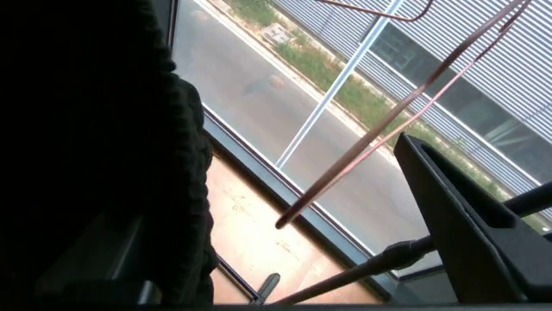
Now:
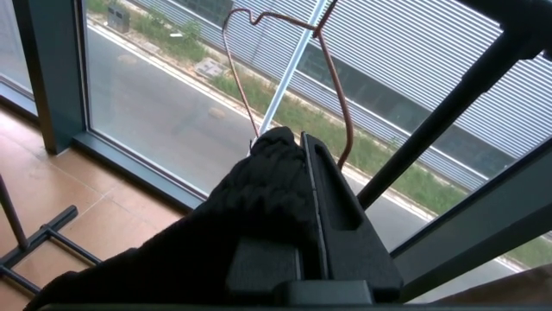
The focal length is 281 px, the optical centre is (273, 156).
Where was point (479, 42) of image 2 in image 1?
out of view
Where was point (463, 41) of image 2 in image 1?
out of view
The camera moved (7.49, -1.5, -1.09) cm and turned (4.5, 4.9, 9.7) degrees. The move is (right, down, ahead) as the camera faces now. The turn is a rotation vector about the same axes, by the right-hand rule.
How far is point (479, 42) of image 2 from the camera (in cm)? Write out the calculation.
Match in image 1: out of view, so can't triangulate
Estimated depth ~ 57.4 cm
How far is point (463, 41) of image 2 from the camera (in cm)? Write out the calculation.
Match in image 1: out of view, so can't triangulate
Estimated depth ~ 58.2 cm
